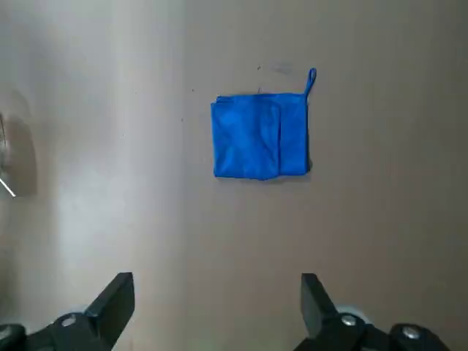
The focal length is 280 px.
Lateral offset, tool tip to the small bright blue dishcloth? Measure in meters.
Close to 0.053 m to the right.
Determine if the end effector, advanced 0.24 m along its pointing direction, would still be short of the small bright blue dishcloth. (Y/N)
Y
